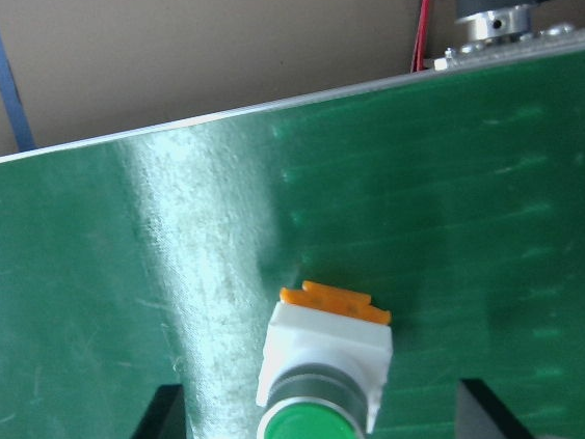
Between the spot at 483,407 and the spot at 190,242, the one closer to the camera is the spot at 483,407.
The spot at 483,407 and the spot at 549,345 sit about 4.7 centimetres from each other.
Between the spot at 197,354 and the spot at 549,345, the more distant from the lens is the spot at 197,354.
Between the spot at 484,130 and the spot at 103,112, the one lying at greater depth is the spot at 103,112.
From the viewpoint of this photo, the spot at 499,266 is 15.6 centimetres away.
